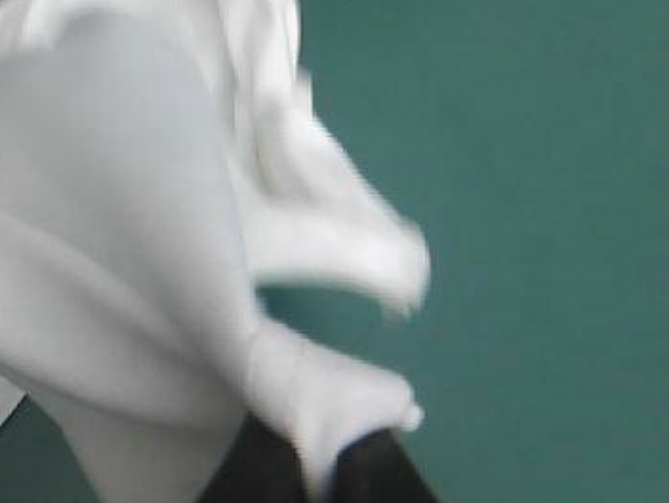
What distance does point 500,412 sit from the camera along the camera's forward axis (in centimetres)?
40.7

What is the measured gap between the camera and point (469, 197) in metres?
0.424

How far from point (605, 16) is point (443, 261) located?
0.147 meters

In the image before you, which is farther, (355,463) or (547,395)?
(547,395)

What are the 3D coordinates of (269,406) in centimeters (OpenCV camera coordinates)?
(-0.8, 1.9, 11.3)

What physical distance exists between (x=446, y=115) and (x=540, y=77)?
50mm

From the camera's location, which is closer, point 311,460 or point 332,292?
point 311,460

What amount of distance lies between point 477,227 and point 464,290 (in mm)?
29

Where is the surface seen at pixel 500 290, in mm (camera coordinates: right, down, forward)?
(73, 17, 417)

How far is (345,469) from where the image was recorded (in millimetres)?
99

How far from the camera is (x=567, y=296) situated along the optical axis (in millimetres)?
421

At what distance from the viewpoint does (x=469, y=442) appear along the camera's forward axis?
40.2 cm

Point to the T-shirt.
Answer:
(79,206)

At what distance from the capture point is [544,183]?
431 mm

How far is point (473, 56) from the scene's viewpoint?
438 mm

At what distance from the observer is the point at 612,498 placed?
16.02 inches

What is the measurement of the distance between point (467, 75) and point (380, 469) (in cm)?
35.7
